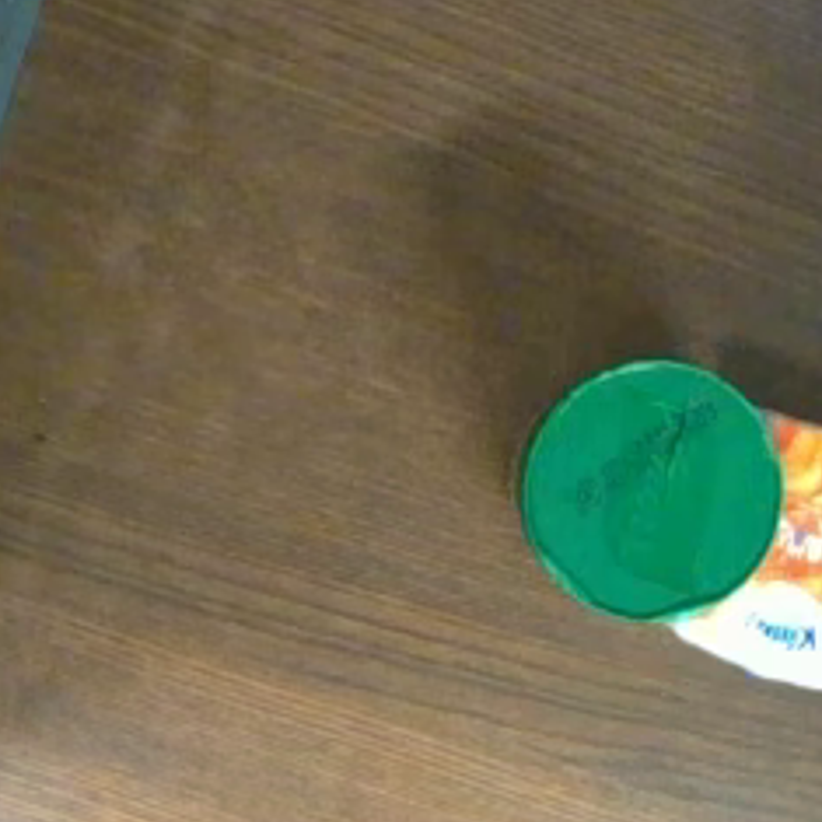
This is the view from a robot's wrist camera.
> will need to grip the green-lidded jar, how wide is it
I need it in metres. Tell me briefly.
Approximately 0.063 metres.
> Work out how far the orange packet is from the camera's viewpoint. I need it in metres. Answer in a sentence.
It's roughly 0.340 metres from the lens.
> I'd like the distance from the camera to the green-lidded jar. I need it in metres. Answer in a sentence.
Its depth is about 0.286 metres.
